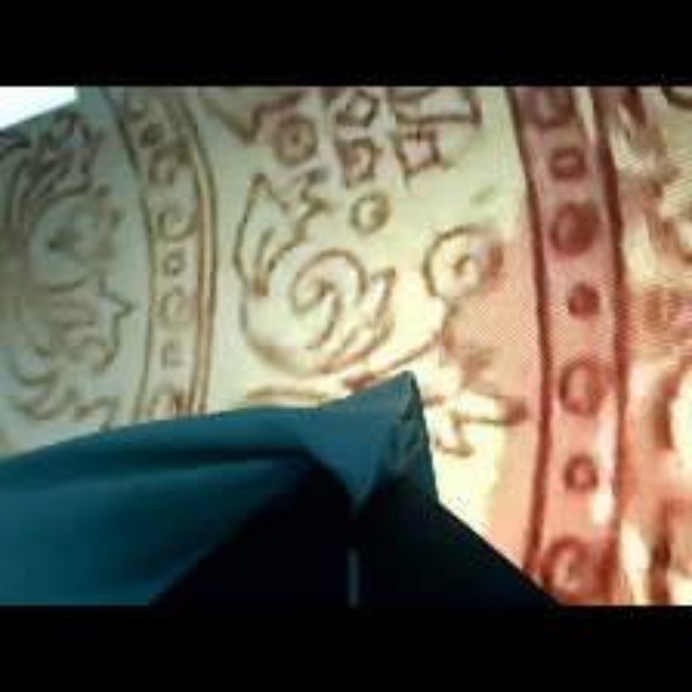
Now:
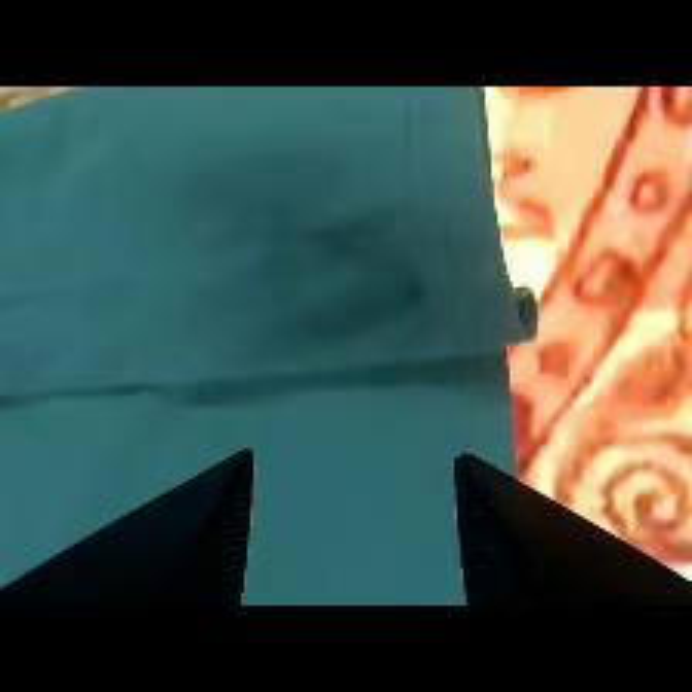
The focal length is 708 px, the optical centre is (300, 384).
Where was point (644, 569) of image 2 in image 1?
on the gripper
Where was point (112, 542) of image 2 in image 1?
on the gripper
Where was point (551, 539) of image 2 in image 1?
on the gripper
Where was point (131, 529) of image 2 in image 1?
on the gripper
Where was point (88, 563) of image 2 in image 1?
on the gripper
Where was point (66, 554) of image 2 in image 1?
on the gripper
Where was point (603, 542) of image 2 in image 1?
on the gripper
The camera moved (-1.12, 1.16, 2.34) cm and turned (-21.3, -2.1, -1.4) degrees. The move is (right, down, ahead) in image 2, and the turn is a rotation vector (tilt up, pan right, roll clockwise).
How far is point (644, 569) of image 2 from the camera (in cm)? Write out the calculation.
Match in image 1: it moves with the camera, so can't triangulate
Estimated depth ≈ 11.2 cm
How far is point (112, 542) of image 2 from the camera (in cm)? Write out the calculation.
Match in image 1: it moves with the camera, so can't triangulate
Estimated depth ≈ 12.2 cm
